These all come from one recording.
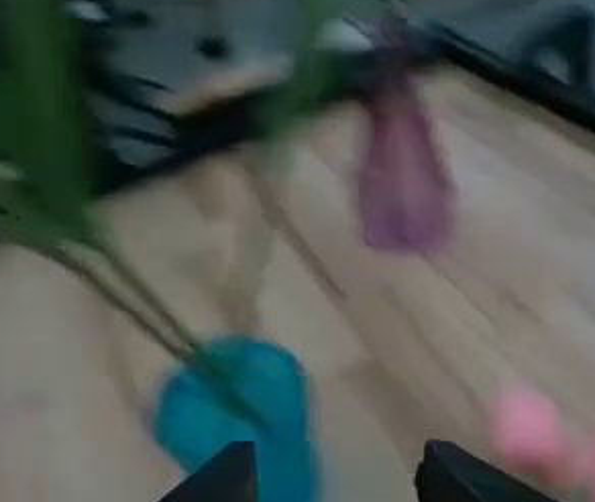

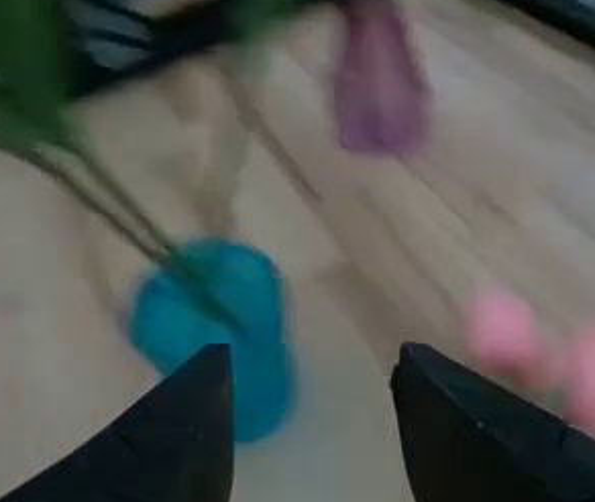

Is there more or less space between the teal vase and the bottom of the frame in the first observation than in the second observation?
less
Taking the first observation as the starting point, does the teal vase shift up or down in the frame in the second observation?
up
